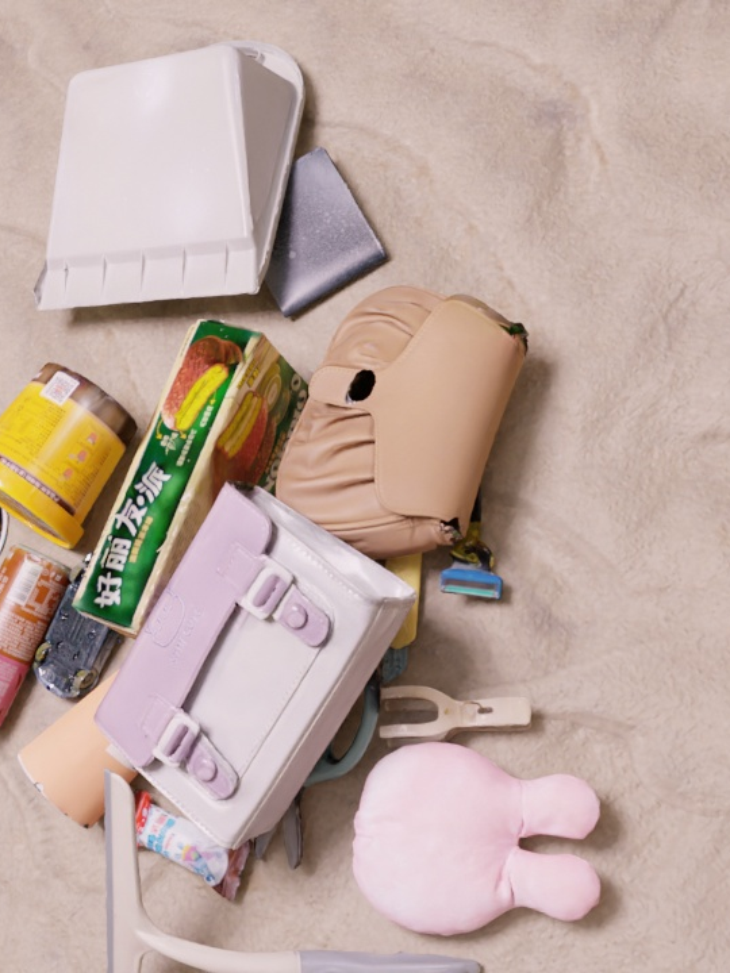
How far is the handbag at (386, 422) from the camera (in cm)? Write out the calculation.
Edge pixels: (462, 295), (372, 559)
True span ~ 19.8 cm
Span in the image = sqrt((462 - 372)**2 + (559 - 295)**2) = 279 px
Focal length ~ 1240 px
Depth = focal length * true span / span in the image = 1240 * 19.8 / 279 = 88.0 cm
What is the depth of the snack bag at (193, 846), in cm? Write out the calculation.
Edge pixels: (134, 818), (245, 870)
True span ~ 8.8 cm
Span in the image = sqrt((245 - 134)**2 + (870 - 818)**2) = 123 px
Depth = focal length * true span / span in the image = 1240 * 8.8 / 123 = 88.7 cm
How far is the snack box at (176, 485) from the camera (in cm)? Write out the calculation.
Edge pixels: (260, 332), (127, 636)
True span ~ 24.9 cm
Span in the image = sqrt((260 - 127)**2 + (636 - 332)**2) = 332 px
Depth = focal length * true span / span in the image = 1240 * 24.9 / 332 = 93.0 cm
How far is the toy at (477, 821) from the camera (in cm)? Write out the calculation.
Edge pixels: (354, 818), (599, 818)
True span ~ 15.7 cm
Span in the image = 599 - 354 = 245 px
Depth = focal length * true span / span in the image = 1240 * 15.7 / 245 = 79.5 cm
